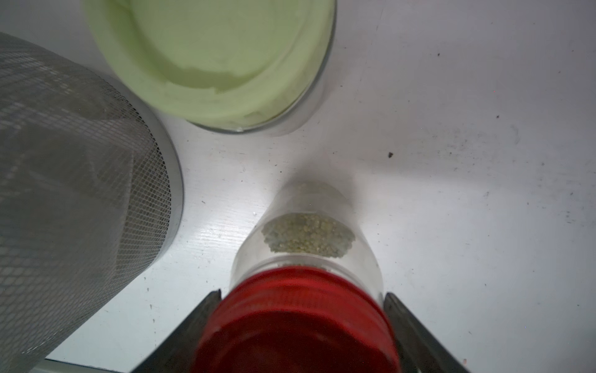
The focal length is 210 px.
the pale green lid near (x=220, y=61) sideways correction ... 0.028 metres to the left
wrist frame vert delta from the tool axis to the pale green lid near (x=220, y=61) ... 0.091 metres up
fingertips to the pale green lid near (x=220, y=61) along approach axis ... 0.018 metres
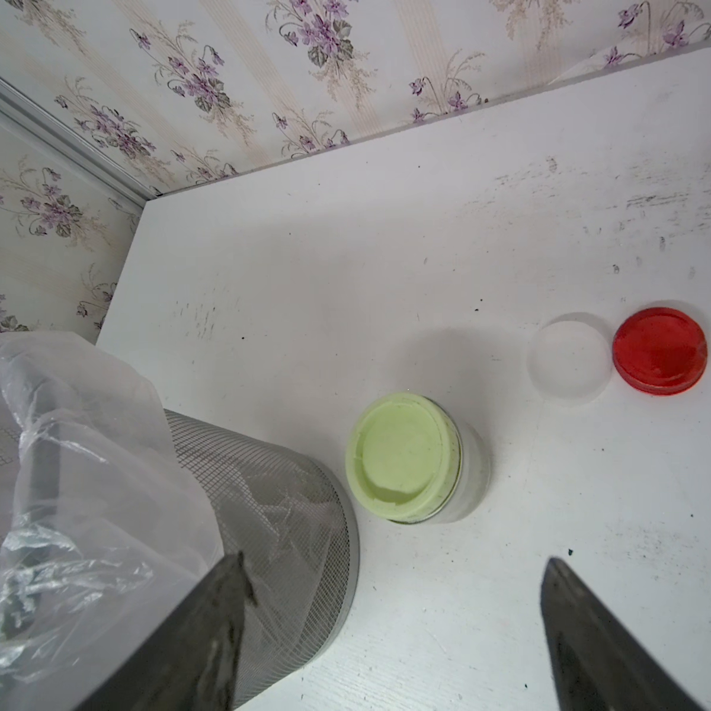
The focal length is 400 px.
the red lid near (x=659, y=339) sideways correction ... 0.207 metres to the right
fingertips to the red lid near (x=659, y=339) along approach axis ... 0.220 metres
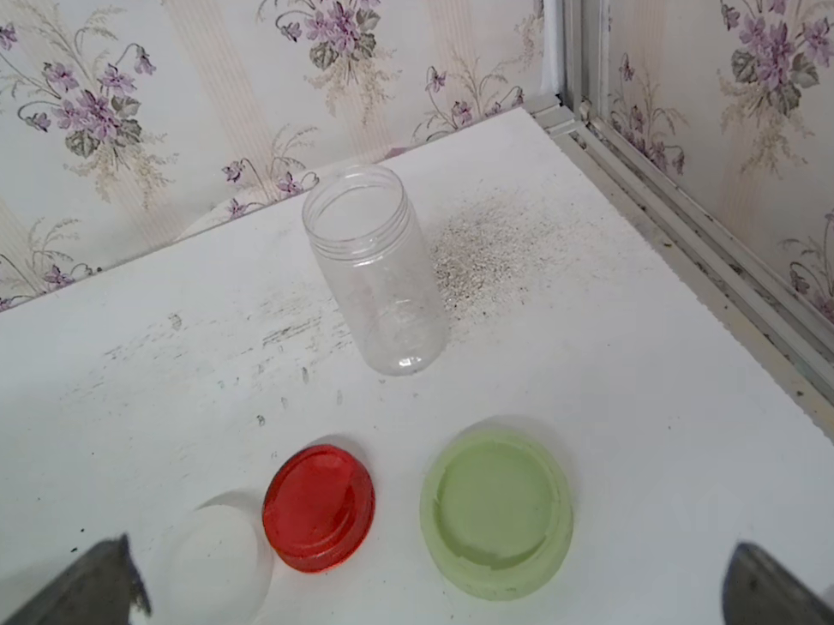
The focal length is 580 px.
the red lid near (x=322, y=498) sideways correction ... 0.058 metres to the left
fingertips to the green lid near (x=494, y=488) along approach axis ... 0.166 metres
